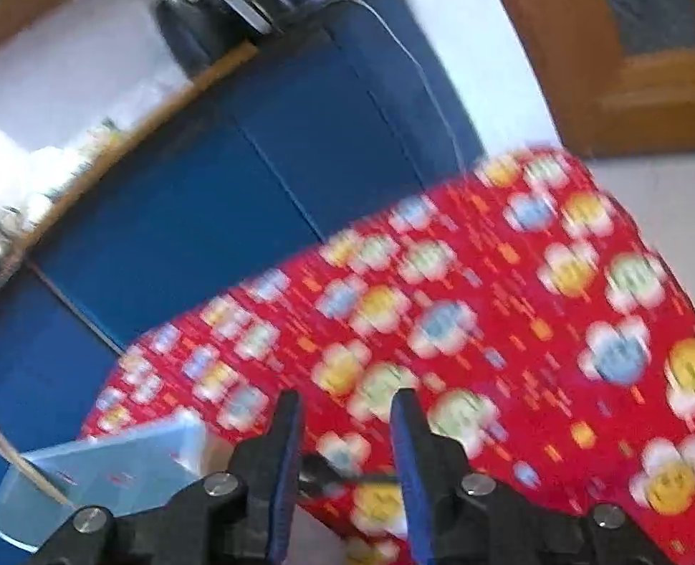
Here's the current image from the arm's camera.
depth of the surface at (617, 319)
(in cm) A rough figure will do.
20 centimetres
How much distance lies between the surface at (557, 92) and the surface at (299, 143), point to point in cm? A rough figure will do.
79 centimetres
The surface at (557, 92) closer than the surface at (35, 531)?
No
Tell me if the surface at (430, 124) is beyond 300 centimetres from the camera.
No
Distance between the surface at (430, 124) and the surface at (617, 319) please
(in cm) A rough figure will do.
117 centimetres
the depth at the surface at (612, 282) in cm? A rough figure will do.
22 centimetres
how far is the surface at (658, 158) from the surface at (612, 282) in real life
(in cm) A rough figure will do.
122 centimetres
